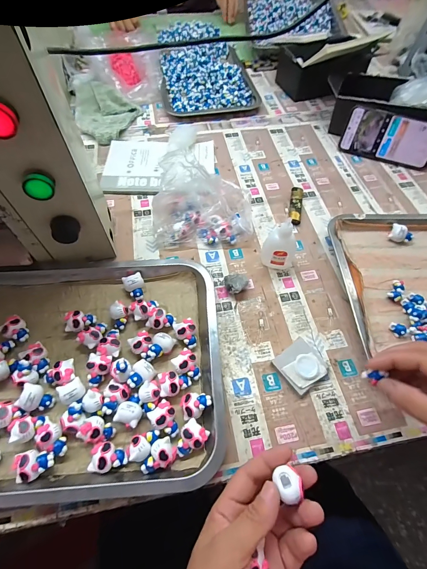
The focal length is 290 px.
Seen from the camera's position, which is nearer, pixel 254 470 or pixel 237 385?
pixel 254 470

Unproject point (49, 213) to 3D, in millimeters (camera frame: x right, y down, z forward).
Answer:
(-190, -82, 330)

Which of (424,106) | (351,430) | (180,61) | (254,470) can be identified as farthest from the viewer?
(180,61)

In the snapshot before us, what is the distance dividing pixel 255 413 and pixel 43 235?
1.087ft

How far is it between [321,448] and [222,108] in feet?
2.056

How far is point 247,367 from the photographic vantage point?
1.121 feet

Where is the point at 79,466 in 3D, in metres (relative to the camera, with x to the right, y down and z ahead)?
(-0.134, 0.182, 0.286)

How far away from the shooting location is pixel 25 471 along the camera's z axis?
0.865 ft

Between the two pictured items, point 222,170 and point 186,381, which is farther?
point 222,170

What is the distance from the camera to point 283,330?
0.370m

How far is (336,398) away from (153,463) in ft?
0.690

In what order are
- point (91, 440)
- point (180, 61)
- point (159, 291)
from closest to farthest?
1. point (91, 440)
2. point (159, 291)
3. point (180, 61)

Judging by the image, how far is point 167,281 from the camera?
0.397 metres

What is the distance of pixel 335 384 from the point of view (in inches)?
13.23

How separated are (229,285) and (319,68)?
54.7cm

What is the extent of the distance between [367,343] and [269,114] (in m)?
0.523

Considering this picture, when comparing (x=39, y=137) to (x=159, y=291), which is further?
(x=159, y=291)

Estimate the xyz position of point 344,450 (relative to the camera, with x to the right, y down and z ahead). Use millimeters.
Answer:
(138, 175, 301)

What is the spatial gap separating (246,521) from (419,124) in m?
0.635

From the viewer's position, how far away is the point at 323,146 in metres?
0.566

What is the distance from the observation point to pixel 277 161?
54.0 cm

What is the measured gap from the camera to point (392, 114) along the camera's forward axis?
0.508 meters

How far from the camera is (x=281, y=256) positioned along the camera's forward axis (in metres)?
0.397
